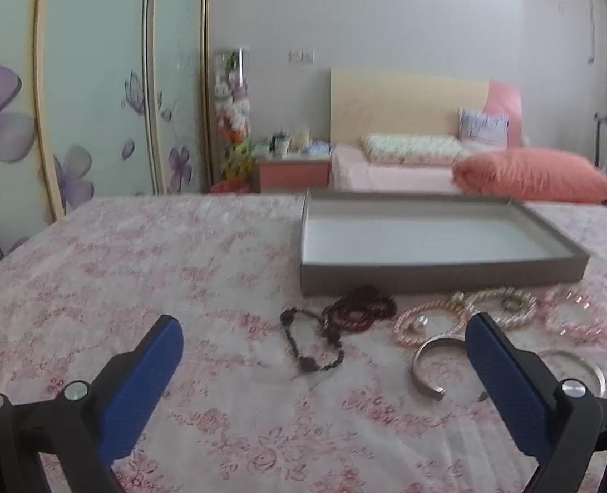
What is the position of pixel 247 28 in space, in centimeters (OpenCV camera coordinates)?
(-41.0, -149.7, 199.4)

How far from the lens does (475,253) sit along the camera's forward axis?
37.1 centimetres

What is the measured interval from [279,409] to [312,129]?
2309 millimetres

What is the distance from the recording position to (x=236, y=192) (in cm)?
209.1

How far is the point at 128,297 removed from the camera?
0.30m

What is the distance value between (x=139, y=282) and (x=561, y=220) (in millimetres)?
625

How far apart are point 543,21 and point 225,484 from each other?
3.21 m

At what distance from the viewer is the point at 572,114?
2.12 metres

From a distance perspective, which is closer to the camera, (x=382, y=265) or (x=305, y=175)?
(x=382, y=265)

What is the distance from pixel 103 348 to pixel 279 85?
7.488ft

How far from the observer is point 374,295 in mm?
300

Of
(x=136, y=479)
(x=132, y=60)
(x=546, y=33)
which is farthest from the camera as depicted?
(x=546, y=33)

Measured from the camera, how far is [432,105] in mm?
2131

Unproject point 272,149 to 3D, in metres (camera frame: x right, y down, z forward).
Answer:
(-0.210, -0.636, 2.193)

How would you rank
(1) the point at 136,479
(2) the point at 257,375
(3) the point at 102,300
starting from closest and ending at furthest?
(1) the point at 136,479
(2) the point at 257,375
(3) the point at 102,300

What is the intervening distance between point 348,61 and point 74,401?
2438mm

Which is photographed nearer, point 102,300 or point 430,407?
point 430,407

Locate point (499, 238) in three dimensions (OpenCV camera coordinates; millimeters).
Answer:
(262, -8, 405)

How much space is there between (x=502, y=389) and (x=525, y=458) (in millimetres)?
132

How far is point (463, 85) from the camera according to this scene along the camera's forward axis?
2.06 m

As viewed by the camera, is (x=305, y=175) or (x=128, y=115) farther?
(x=305, y=175)

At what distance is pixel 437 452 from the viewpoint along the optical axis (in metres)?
0.16

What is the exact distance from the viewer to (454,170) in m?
1.64
